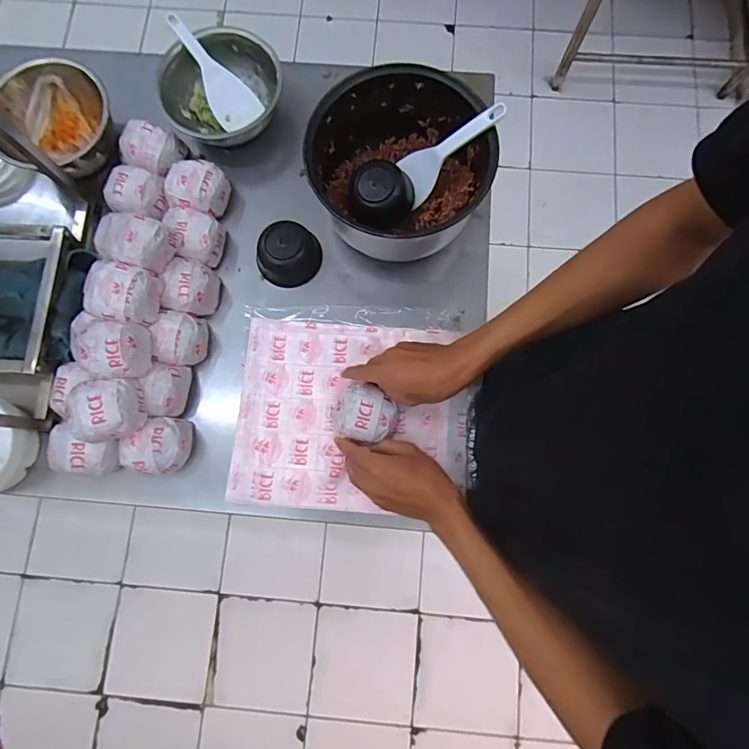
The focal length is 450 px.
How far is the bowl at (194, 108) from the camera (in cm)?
68.0
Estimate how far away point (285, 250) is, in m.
0.62
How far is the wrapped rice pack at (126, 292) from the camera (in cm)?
57.7
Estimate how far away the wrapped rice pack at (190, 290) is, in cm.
62.7
